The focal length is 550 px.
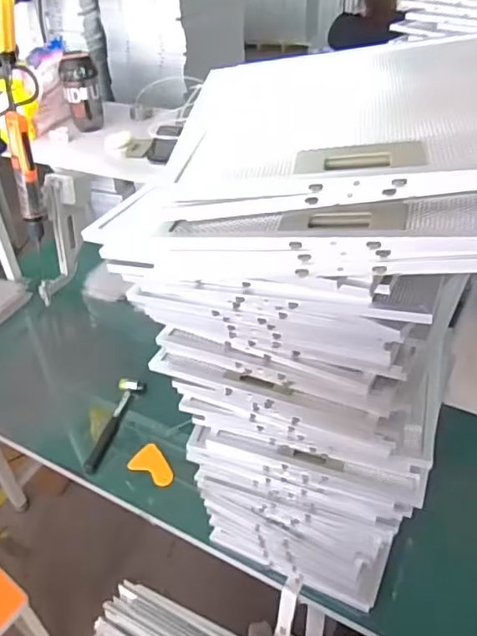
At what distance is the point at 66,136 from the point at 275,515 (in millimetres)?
909

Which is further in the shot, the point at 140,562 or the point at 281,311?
the point at 140,562

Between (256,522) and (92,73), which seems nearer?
(256,522)

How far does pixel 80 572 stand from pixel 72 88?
155.8 centimetres

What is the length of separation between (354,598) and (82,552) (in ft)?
4.372

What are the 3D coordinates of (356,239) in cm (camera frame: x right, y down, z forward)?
(7.8, -5.2, 37.1)

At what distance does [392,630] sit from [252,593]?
549 millimetres

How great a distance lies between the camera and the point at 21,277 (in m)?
1.514

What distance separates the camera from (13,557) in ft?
5.665

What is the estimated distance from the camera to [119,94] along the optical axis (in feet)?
5.024

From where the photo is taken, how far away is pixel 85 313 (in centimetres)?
192.8

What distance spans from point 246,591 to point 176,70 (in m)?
1.373

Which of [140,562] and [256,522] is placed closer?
[256,522]

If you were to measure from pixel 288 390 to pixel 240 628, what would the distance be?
108.7 cm

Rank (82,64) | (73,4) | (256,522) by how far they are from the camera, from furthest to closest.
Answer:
(73,4) → (82,64) → (256,522)

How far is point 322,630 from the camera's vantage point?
3.899 feet

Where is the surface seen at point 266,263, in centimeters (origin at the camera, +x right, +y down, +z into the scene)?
(2.4, -4.8, 49.1)

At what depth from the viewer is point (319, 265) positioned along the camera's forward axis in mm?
385

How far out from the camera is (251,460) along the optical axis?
0.747 meters

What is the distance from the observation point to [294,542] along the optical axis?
0.868 metres

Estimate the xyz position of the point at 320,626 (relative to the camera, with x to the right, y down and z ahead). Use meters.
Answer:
(0.177, 0.672, 1.190)

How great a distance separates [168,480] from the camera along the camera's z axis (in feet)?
3.413

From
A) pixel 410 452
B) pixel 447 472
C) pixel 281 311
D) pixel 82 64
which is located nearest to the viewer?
pixel 281 311
